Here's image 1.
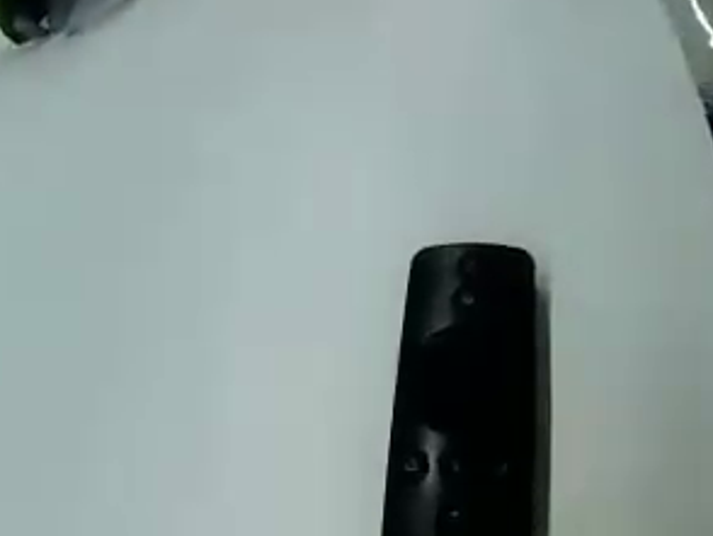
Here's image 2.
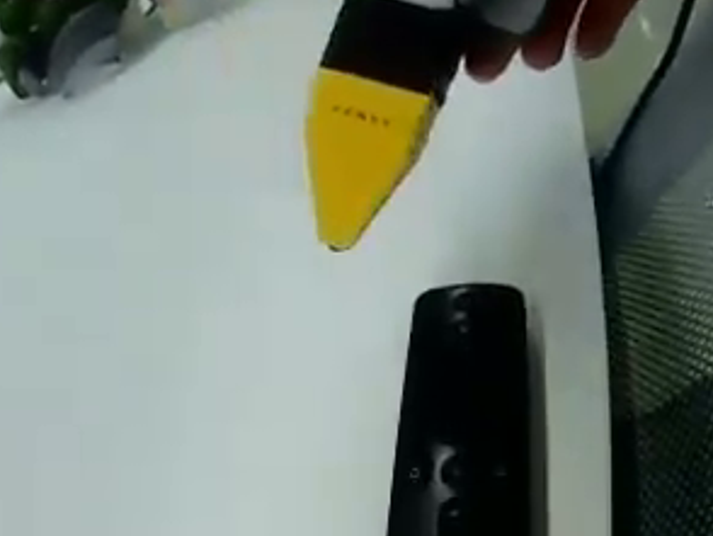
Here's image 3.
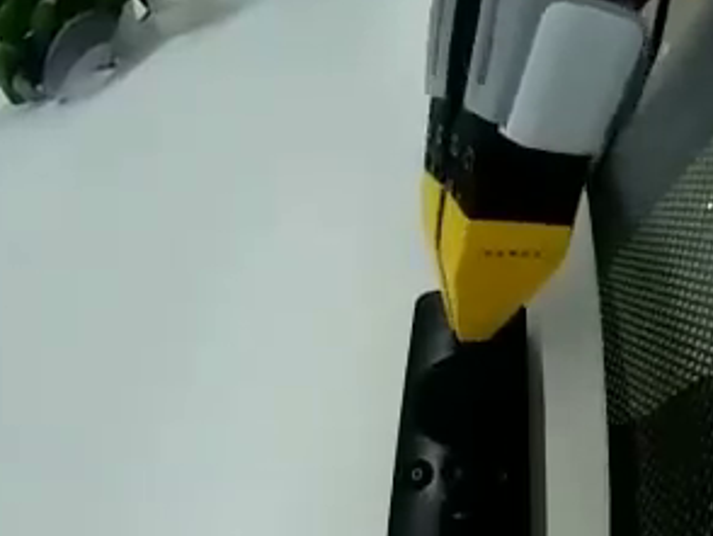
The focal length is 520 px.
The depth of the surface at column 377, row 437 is 0.154 m.
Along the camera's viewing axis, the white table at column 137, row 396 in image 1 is 0.172 m out.
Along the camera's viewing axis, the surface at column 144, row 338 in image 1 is 0.185 m out.
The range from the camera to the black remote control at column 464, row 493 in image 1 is 0.102 m.
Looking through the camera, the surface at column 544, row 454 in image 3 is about 0.136 m away.
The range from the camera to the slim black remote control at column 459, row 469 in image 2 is 0.109 m.
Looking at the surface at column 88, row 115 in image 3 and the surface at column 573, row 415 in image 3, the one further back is the surface at column 88, row 115 in image 3.
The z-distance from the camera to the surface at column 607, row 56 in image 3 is 0.081 m.
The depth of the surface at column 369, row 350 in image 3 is 0.179 m.
